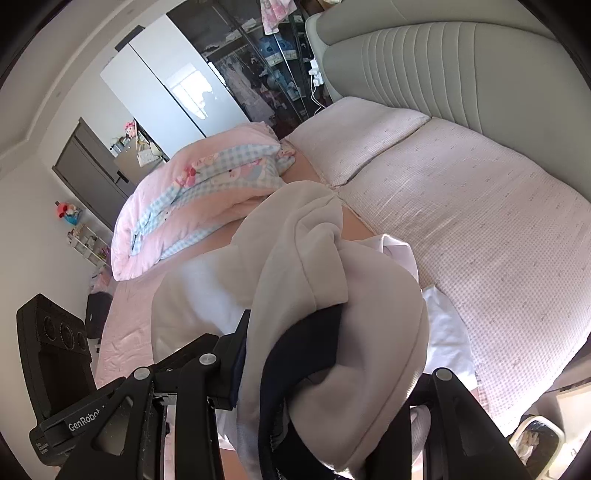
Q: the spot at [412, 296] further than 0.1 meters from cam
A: No.
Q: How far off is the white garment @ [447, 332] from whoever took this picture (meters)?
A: 0.227
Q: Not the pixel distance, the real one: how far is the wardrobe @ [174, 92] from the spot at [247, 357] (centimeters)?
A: 204.3
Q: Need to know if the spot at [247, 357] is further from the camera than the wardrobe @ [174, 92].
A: No.
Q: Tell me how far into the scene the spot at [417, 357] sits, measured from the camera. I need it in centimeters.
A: 6.5
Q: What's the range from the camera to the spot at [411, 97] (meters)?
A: 0.536
